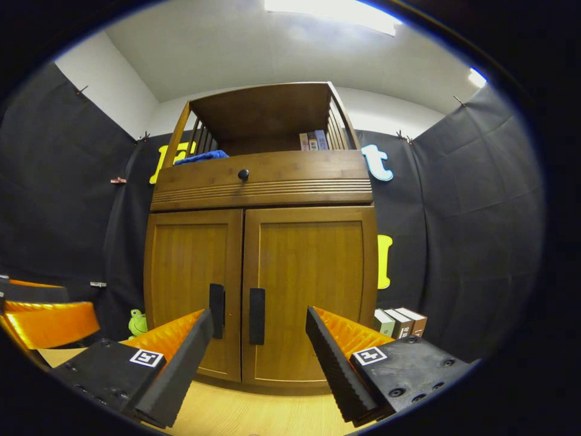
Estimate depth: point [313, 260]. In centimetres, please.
approximately 36.8 centimetres
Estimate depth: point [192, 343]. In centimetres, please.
approximately 8.1 centimetres
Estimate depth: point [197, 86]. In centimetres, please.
approximately 140.4 centimetres
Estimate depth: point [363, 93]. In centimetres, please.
approximately 152.5 centimetres
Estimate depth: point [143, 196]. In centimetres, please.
approximately 82.7 centimetres
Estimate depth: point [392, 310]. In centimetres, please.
approximately 50.0 centimetres
